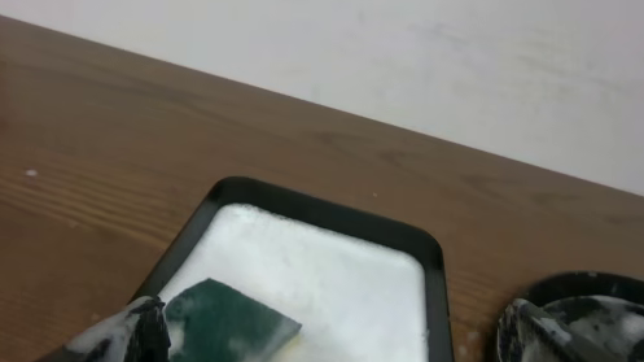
Operator: Do you know how far the fingertips are from the green sponge? Spell it out.
Robot: seventeen centimetres
